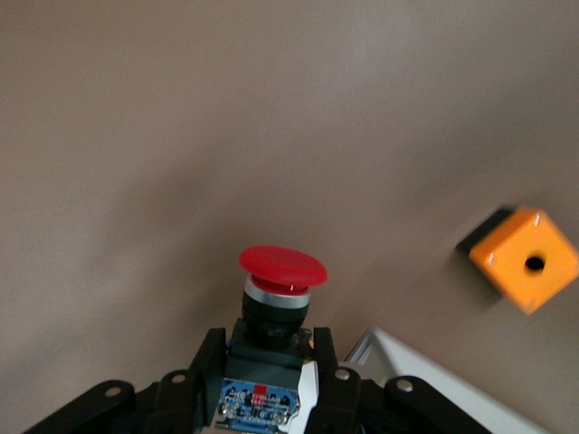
Query: How far does the camera sit from the button, in inches? Round it. (Use "None" if it's out of view.)
Result: 6in.
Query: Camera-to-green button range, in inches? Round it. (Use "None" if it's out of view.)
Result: None
Query: What's the camera depth reading for point <432, 254>, in inches? Round it.
Result: 16in.
